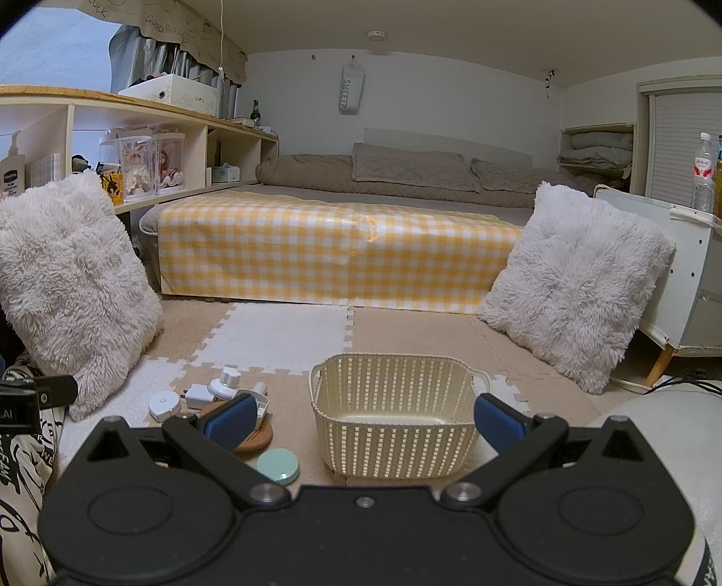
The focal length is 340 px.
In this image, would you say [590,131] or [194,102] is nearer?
[194,102]

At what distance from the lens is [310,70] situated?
5.688 feet

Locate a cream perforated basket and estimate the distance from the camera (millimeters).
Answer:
(396,427), 307 millimeters

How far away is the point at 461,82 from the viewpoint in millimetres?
1757

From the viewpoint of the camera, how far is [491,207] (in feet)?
5.652

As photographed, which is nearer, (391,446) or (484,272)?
(391,446)

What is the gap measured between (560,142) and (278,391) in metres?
2.445

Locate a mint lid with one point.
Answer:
(278,465)

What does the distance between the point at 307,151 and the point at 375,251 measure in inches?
61.92

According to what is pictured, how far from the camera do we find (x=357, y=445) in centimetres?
32.1

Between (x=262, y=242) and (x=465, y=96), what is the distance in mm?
1868

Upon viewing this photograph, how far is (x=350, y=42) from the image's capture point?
5.182 ft

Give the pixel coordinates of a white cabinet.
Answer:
(691, 271)

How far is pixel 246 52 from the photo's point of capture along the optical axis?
1631mm

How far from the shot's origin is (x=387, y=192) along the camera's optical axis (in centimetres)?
171.8

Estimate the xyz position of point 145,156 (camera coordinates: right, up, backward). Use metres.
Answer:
(-0.696, 0.491, -0.796)

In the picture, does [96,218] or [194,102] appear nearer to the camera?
[96,218]

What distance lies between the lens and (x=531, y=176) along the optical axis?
183.4cm

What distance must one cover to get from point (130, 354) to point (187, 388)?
124 millimetres

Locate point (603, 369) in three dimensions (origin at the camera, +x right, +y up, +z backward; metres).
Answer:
(0.438, -0.105, -0.509)
